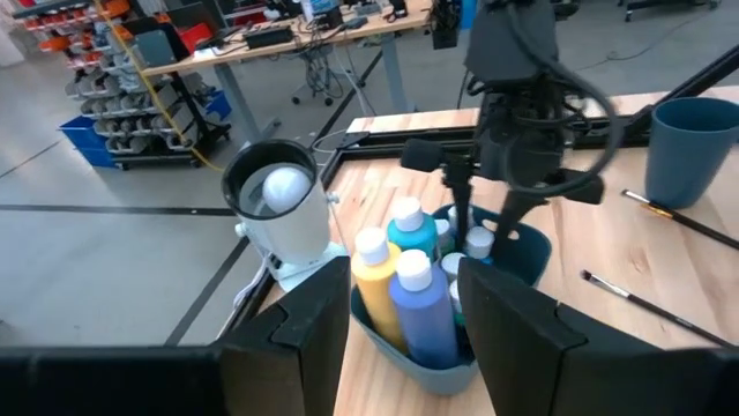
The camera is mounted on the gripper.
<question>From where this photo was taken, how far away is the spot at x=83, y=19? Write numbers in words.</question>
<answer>Eight feet.</answer>
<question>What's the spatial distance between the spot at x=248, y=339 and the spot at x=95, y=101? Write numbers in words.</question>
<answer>Twelve feet.</answer>
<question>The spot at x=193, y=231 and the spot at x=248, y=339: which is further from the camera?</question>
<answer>The spot at x=193, y=231.</answer>
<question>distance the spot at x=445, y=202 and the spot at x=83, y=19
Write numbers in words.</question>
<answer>Nine feet.</answer>
